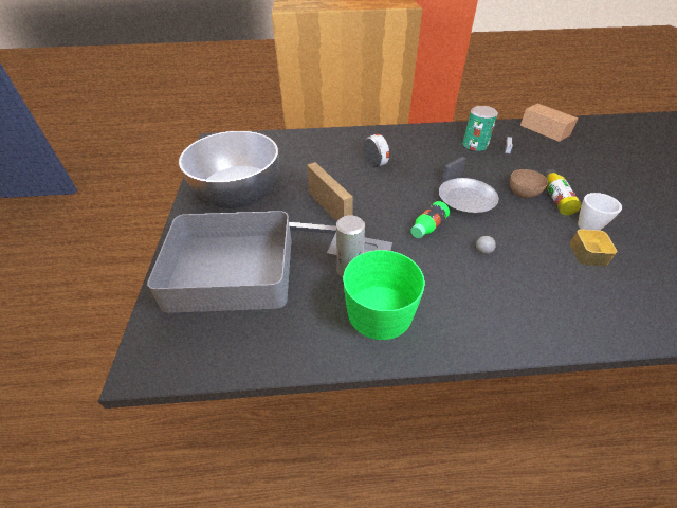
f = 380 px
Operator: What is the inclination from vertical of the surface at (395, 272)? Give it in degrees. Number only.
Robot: 5
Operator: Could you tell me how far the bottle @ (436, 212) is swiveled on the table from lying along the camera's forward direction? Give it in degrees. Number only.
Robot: 42
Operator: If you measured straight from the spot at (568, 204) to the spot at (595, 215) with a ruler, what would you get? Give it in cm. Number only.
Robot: 7.5
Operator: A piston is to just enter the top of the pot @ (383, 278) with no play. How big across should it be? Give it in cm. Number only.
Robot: 13.5
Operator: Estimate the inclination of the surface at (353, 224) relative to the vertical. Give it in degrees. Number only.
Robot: 89
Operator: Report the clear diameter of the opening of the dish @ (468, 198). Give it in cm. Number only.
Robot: 14.0
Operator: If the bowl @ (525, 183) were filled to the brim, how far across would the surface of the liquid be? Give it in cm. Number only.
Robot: 8.4
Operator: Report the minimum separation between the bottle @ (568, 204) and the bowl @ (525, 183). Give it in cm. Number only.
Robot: 1.5
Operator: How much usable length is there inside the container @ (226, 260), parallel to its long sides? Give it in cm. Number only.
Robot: 24.0
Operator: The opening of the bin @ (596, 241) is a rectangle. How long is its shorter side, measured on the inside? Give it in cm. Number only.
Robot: 5.5
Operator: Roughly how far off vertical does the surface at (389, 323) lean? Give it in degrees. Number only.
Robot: 5
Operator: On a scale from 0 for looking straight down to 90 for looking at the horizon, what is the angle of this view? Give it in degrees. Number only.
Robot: 45
